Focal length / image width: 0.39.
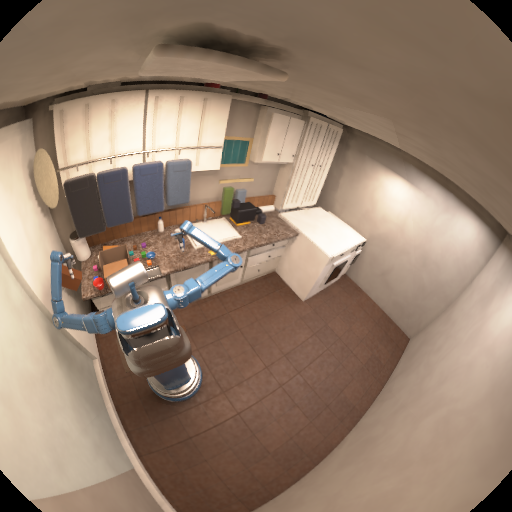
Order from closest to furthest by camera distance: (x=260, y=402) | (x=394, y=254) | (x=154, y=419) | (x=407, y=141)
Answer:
(x=407, y=141) → (x=154, y=419) → (x=260, y=402) → (x=394, y=254)

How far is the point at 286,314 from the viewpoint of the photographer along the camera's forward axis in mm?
2832

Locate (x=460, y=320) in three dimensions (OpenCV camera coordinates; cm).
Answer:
(254.6, 80.3, 147.3)

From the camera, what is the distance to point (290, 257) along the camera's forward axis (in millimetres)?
3067

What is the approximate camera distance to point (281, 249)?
306.7cm

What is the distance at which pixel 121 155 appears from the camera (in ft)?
4.277

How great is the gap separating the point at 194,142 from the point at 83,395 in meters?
2.574

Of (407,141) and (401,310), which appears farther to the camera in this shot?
(401,310)

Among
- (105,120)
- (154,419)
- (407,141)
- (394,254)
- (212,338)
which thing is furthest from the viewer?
(394,254)

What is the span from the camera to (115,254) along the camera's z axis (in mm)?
1641

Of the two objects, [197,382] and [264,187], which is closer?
[197,382]

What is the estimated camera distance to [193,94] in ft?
4.316

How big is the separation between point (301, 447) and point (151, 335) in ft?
6.844

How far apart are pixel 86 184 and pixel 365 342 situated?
3946 mm

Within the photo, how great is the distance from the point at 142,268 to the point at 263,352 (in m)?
1.967

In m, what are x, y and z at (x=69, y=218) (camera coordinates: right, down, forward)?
(-1.996, -0.401, 1.468)

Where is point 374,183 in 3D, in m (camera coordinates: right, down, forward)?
(2.001, -1.224, 2.836)

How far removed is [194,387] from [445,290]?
375.4 cm

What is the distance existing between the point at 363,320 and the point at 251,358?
2.051m

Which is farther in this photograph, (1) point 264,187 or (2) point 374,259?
(2) point 374,259

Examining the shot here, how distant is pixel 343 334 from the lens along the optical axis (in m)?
2.722

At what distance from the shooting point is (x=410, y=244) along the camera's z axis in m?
2.586

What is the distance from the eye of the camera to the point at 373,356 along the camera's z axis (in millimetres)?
2474
